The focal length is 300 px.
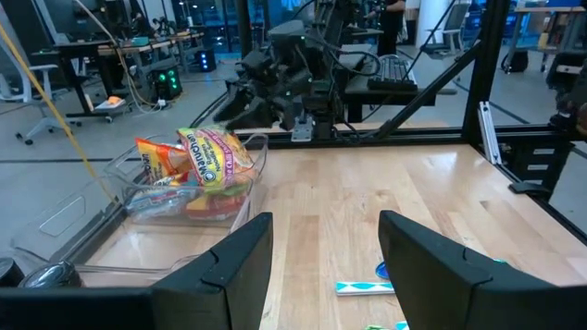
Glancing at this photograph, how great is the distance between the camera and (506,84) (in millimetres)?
4156

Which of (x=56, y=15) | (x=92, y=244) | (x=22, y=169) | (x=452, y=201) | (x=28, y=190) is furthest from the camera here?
(x=56, y=15)

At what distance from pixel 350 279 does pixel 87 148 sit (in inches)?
136.34

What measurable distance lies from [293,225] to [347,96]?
0.647 m

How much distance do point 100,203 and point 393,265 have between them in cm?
51.3

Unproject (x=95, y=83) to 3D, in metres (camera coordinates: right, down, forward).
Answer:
(-2.839, -1.171, 4.303)

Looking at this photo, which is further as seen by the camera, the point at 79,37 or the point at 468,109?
the point at 79,37

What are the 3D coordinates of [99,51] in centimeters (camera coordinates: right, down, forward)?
(-242.6, -142.5, 374.9)

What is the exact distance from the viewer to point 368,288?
0.365 metres

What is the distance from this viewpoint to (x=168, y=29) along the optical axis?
515.6 centimetres

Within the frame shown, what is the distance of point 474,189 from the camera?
1.809 feet

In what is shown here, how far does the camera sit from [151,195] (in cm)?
48.3

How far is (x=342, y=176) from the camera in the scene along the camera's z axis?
626 millimetres

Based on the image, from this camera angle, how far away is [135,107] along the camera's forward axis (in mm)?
4270

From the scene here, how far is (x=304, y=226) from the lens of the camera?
0.488 metres

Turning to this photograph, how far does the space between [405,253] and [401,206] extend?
465 mm

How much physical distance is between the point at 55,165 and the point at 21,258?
3.163m

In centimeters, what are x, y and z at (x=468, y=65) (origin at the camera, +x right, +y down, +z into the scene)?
(41.1, -23.4, 69.5)

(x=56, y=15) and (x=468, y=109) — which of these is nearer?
(x=468, y=109)

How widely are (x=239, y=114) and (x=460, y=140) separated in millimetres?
543

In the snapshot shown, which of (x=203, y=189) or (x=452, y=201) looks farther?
(x=452, y=201)

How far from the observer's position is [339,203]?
54.0cm

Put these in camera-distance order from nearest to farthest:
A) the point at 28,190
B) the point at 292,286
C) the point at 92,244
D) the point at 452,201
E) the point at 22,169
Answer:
the point at 292,286, the point at 92,244, the point at 452,201, the point at 28,190, the point at 22,169
